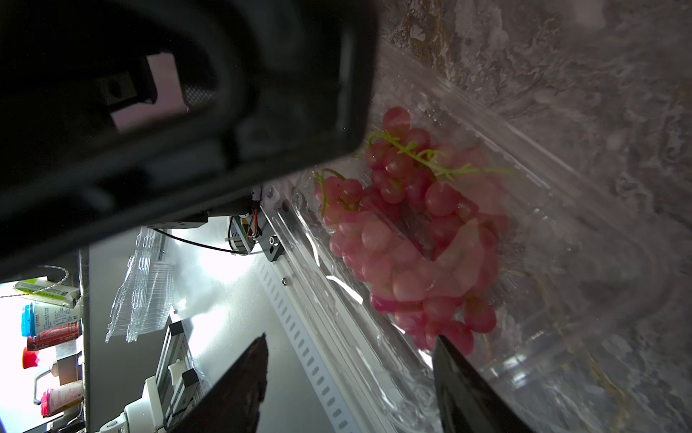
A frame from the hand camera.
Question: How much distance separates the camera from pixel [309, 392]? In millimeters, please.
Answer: about 293 millimeters

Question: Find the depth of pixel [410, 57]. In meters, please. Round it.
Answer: about 0.19 meters

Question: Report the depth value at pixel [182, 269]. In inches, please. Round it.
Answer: about 23 inches

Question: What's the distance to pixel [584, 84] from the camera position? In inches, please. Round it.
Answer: about 5 inches

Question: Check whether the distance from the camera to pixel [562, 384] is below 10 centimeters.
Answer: no

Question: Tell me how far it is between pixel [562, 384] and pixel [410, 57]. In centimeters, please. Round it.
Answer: about 23 centimeters

